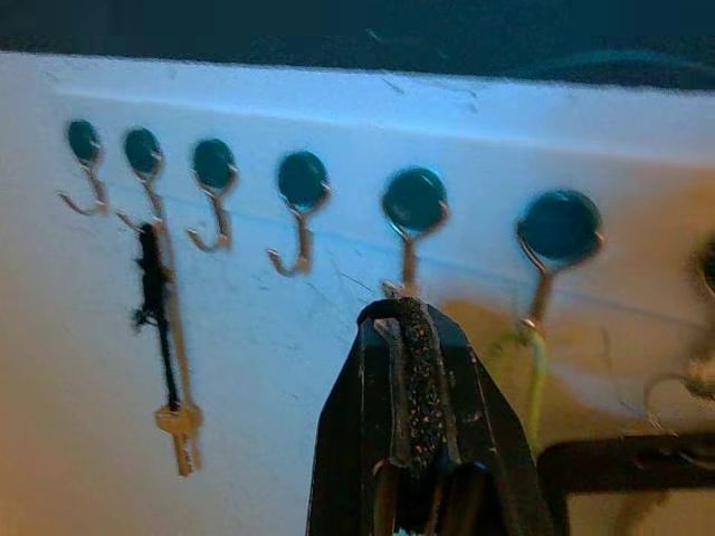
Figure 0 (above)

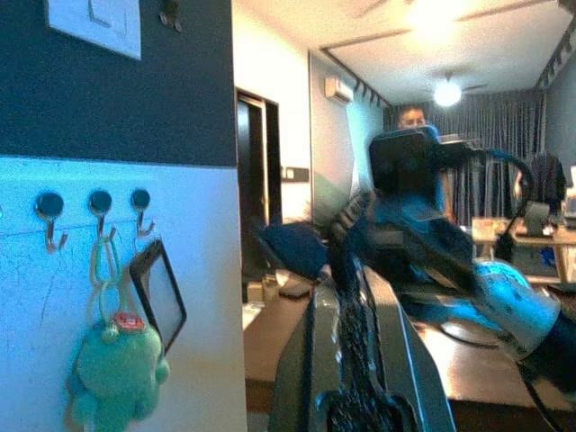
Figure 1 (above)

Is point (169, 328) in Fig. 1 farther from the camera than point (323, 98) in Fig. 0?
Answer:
Yes.
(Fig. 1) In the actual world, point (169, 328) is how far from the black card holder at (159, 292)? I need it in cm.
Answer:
Around 4.0 cm.
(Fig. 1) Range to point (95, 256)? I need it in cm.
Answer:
Around 29.6 cm.
